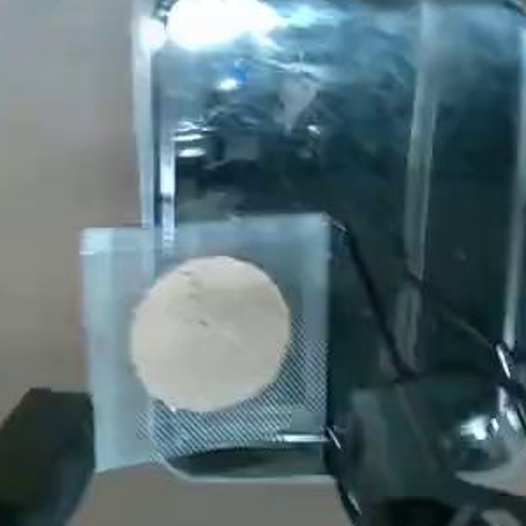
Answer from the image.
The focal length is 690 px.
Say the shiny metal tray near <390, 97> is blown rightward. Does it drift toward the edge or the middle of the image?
the edge
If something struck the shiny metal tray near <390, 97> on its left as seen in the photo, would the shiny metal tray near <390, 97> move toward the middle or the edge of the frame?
the edge
